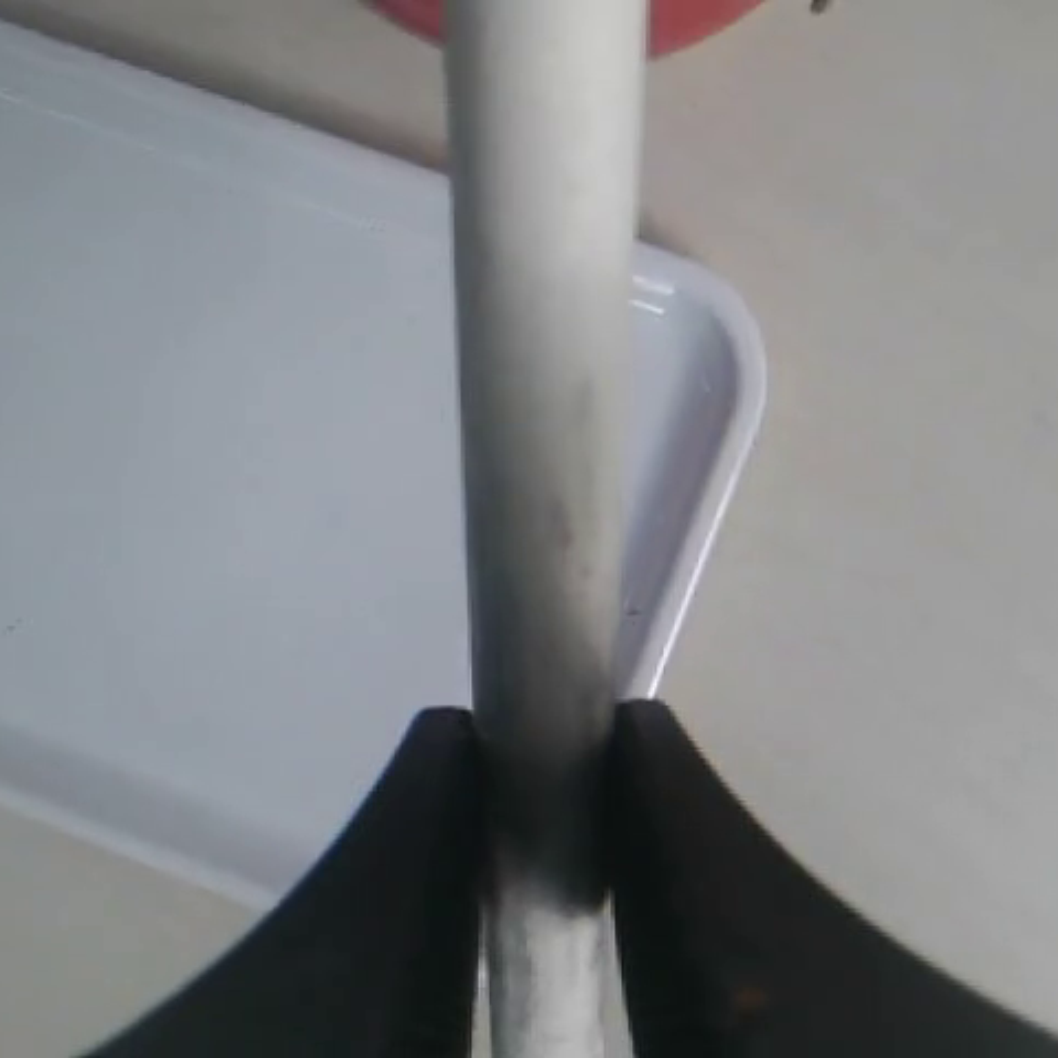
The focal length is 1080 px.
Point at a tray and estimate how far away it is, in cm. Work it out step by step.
Position in the image: (142, 534)
Endpoints: (145, 73), (145, 858)
Size in pixels = 858 - 73 = 785 px
Physical size ≈ 20.9 cm
Distance = focal length × physical size / size in pixels = 1080 × 20.9 / 785 = 28.8 cm
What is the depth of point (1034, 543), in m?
0.266
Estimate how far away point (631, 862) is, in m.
0.098
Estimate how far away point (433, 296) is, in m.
0.275
